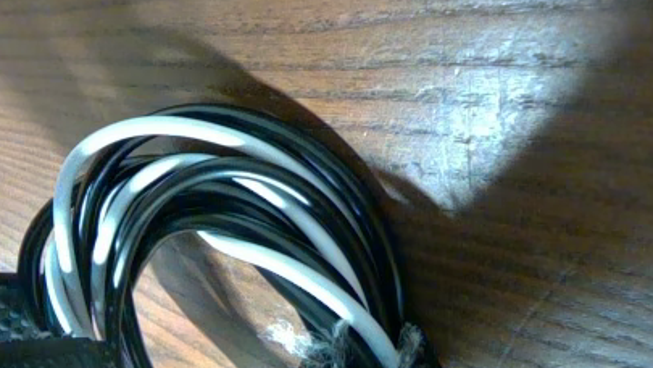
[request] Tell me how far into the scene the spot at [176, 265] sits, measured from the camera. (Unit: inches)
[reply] 5.4 in
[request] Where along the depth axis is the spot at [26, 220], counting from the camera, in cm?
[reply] 19.0 cm
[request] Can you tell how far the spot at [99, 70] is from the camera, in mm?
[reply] 117 mm
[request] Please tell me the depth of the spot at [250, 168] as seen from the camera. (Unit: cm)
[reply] 9.0 cm
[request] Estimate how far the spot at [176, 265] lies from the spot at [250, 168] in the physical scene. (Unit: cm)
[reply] 5.9 cm
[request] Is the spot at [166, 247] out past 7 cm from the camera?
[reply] yes
